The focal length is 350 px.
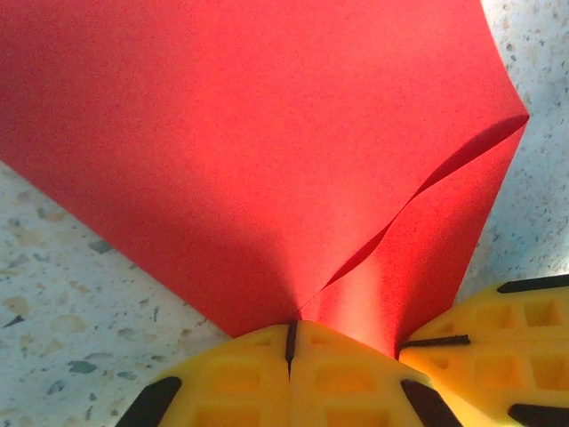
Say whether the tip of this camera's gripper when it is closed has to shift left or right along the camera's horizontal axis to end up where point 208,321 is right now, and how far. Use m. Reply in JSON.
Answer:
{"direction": "left", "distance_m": 0.019}

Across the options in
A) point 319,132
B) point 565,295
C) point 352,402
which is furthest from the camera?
point 565,295

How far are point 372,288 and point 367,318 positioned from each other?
0.01 meters

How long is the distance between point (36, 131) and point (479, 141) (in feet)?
0.36

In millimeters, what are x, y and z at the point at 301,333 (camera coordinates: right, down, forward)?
(4, 28, 81)

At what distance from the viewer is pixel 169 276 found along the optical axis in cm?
7.3

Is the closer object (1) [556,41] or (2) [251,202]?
(2) [251,202]

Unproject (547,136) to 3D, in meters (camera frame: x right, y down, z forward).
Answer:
(0.089, -0.026, 0.116)

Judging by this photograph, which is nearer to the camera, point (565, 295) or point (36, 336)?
point (36, 336)

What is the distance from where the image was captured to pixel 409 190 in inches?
3.76

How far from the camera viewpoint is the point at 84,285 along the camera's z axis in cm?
6.6

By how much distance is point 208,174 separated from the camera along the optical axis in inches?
2.76

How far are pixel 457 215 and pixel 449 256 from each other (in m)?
0.01

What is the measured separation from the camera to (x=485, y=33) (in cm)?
9.1

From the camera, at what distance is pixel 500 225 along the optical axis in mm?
120

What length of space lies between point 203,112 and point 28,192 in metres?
0.03

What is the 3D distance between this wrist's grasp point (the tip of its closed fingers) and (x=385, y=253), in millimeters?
36

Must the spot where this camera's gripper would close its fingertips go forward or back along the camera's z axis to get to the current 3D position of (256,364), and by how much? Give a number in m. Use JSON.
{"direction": "back", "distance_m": 0.024}

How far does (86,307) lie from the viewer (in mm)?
67

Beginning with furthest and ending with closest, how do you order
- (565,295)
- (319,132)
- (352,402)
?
(565,295) > (319,132) > (352,402)

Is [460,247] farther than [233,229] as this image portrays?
Yes

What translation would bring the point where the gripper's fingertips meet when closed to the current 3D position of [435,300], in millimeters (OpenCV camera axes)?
(49, -5, 21)

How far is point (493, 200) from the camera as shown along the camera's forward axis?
112mm

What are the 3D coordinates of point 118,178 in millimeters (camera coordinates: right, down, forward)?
(-30, -6, 63)

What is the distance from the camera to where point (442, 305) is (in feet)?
0.38
